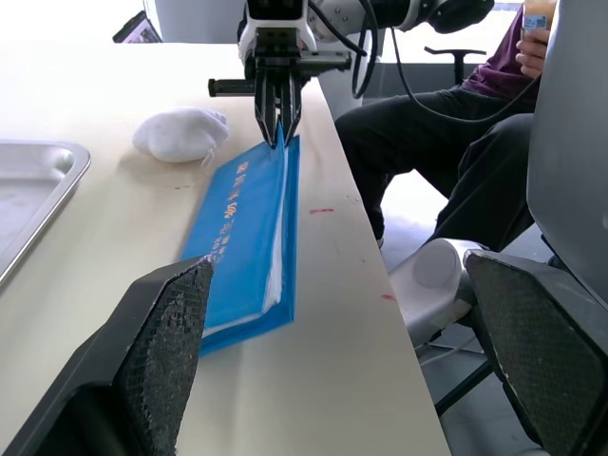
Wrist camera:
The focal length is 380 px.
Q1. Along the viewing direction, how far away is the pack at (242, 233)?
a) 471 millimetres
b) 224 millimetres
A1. b)

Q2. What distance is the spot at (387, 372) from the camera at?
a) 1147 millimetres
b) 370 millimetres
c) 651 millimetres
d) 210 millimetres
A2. d)

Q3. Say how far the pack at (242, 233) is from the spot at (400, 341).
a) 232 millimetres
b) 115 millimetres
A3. b)

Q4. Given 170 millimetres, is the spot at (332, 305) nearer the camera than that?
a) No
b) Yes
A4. a)

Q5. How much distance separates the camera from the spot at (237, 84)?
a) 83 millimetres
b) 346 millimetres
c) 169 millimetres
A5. b)

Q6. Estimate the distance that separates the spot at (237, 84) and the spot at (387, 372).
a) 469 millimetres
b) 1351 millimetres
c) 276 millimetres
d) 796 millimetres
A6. c)

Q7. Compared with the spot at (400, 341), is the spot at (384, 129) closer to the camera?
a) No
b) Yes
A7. a)

